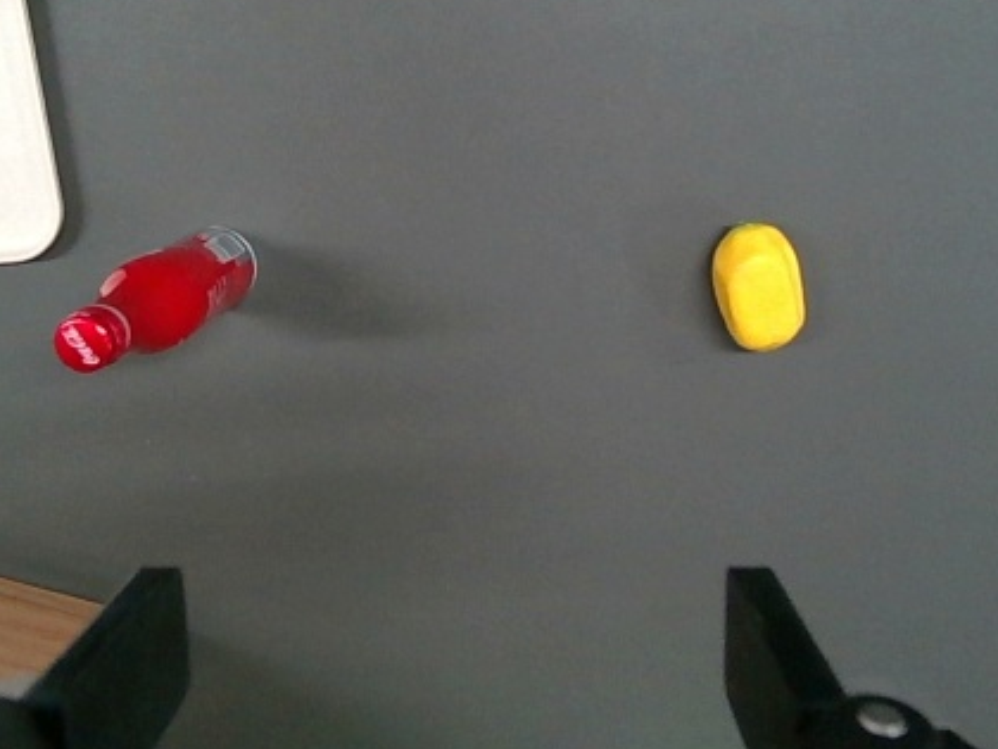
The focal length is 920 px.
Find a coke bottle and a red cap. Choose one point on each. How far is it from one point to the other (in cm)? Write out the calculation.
Coke bottle: pixel (172, 291), depth ≈ 47.1 cm
Red cap: pixel (93, 338), depth ≈ 41.5 cm
Gap in the image plane ≈ 2.6 cm
Depth gap = 47.1 − 41.5 = 5.6 cm
Distance = √(gap in the image plane² + depth gap²) = √(2.6² + 5.6²) = 6.2 cm
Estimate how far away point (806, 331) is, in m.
0.605
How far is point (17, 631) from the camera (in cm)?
60.3
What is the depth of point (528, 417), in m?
0.614
